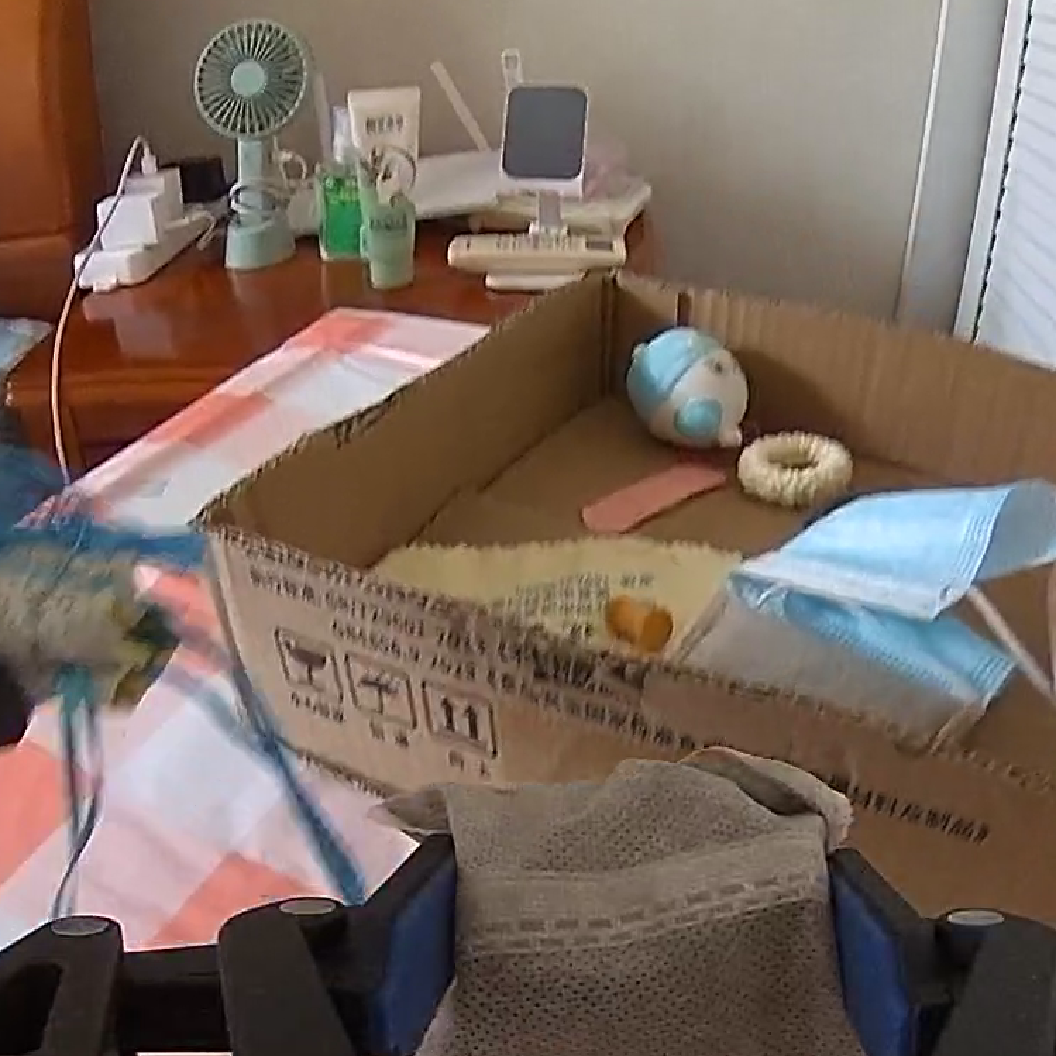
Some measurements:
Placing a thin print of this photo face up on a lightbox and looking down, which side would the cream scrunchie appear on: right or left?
Right.
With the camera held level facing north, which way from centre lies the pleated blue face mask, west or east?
East.
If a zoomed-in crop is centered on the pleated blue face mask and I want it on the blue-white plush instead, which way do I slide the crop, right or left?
Left.
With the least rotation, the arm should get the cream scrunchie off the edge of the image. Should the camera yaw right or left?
Left.
